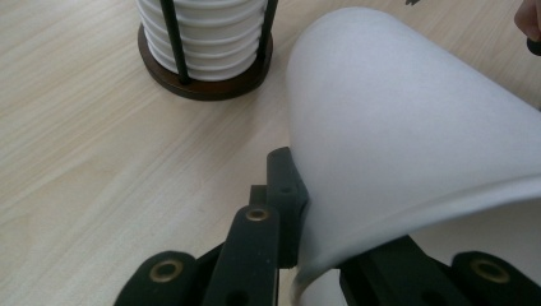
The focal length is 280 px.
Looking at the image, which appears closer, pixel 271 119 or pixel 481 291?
pixel 481 291

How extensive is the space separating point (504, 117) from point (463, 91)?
12mm

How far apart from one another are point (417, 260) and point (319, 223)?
0.084 ft

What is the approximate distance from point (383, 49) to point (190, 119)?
151 millimetres

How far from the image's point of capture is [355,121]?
3.14 inches

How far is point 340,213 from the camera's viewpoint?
7.1 centimetres

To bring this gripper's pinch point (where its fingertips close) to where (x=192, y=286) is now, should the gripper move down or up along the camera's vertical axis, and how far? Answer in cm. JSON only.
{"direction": "down", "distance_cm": 1.9}

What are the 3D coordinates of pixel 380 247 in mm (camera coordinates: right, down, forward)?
(24, 21, 60)

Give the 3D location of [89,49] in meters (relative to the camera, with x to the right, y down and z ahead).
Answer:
(-0.142, -0.082, 0.215)

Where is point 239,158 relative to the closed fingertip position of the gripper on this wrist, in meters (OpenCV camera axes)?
(-0.033, -0.003, 0.089)

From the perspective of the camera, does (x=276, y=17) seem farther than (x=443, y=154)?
Yes

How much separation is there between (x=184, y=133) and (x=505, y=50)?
1.110 ft

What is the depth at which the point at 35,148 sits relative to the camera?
7.19 inches

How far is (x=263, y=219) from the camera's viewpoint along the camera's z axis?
7.0 cm

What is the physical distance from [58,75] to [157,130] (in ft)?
0.282

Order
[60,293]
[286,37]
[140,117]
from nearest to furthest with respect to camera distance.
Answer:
[60,293] → [140,117] → [286,37]

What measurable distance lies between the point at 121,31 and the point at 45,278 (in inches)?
7.30

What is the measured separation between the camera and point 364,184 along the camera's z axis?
0.069m

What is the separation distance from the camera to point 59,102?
19.6 centimetres

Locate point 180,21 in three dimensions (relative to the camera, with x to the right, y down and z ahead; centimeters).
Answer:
(-5.0, -7.3, 15.2)

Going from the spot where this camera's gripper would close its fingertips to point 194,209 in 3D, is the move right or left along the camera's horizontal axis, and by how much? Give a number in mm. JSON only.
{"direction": "left", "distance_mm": 60}

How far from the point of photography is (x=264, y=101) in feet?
0.732

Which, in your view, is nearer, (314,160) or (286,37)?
(314,160)

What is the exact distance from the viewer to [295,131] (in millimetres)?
108

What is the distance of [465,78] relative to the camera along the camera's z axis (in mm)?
75

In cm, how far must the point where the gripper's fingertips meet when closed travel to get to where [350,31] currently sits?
6.3

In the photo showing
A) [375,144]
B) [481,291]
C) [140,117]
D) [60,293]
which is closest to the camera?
[481,291]
